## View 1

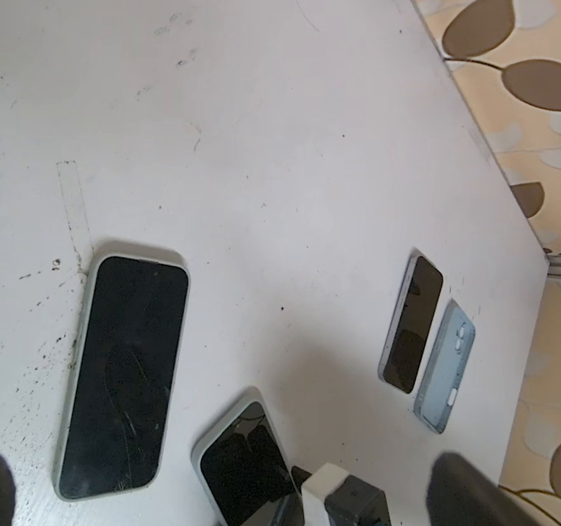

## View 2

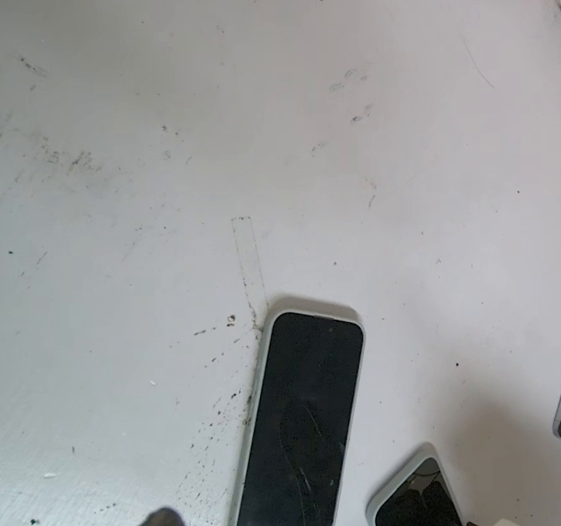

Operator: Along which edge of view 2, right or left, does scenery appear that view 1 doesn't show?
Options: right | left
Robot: left
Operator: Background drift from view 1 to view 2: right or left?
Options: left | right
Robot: right
